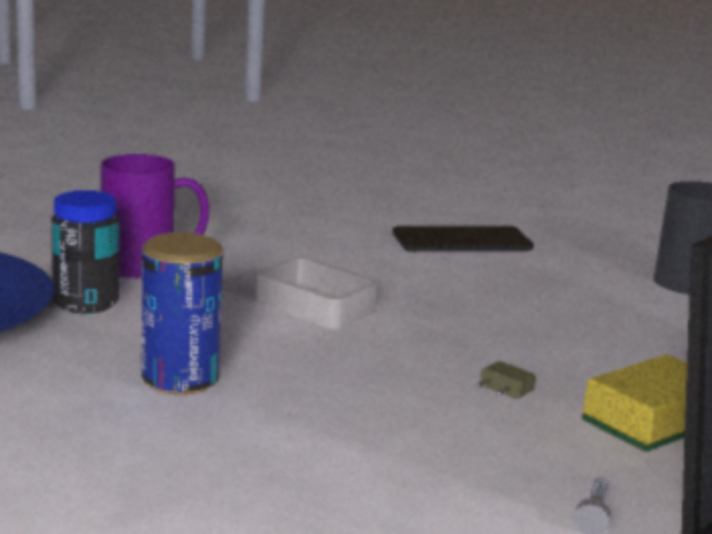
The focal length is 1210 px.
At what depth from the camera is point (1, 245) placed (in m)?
1.296

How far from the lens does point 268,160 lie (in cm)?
169.3

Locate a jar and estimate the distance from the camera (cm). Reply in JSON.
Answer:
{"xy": [85, 251], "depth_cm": 110.7}

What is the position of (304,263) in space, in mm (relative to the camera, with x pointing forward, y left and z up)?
(1235, 53, 3)

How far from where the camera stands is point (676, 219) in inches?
50.61

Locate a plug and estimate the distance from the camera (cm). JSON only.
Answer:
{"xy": [506, 379], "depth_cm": 103.3}

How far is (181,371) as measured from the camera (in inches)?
38.49

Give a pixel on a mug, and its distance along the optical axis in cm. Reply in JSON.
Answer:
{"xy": [692, 227], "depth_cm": 127.6}

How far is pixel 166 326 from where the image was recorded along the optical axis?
3.166 ft

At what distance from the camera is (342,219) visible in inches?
57.59

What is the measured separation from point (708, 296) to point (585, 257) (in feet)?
1.992

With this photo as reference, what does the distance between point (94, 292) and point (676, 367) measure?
0.516 meters

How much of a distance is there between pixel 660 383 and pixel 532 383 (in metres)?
0.103

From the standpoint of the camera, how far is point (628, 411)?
0.967 m

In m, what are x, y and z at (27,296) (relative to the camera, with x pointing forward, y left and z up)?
(1.127, 0.311, -0.028)

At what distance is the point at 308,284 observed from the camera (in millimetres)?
1238
